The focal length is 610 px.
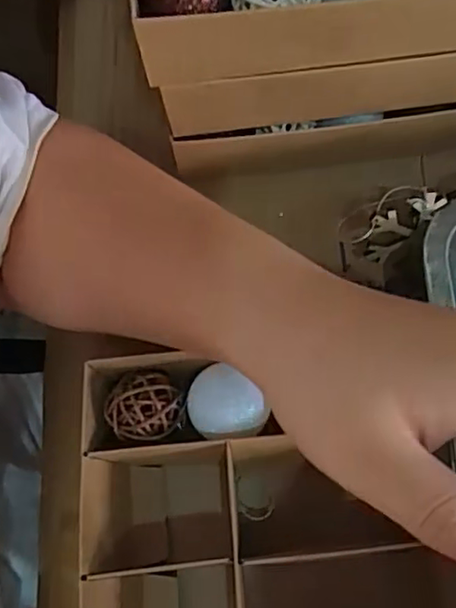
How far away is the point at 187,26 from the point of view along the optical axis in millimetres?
252

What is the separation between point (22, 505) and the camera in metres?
0.359

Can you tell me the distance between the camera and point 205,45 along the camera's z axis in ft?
0.863

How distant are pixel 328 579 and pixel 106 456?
11.5 cm

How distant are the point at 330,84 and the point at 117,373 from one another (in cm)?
17.0

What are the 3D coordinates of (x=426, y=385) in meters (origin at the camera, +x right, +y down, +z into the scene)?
(0.056, 0.023, 0.165)

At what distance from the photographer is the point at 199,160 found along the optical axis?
0.342 metres

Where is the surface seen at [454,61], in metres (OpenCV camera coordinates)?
(0.107, -0.113, 0.285)

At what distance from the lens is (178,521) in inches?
11.12

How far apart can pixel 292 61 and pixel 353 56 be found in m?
0.028

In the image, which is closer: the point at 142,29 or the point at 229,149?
the point at 142,29

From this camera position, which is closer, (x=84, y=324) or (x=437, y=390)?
(x=437, y=390)

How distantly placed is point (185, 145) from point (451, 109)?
0.141 metres

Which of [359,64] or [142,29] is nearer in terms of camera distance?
[142,29]

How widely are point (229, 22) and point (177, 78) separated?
1.59 inches

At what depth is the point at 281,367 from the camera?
192 mm

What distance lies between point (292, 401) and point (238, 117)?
17.7 cm

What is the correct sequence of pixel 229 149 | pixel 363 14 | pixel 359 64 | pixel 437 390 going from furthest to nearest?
pixel 229 149, pixel 359 64, pixel 363 14, pixel 437 390

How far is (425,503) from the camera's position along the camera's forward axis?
0.155 metres

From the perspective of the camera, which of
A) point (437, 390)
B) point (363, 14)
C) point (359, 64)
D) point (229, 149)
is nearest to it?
point (437, 390)

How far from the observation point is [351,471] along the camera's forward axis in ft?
0.558

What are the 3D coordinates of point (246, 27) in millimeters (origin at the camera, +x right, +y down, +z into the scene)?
(9, -111, 255)

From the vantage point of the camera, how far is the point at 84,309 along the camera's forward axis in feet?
0.921
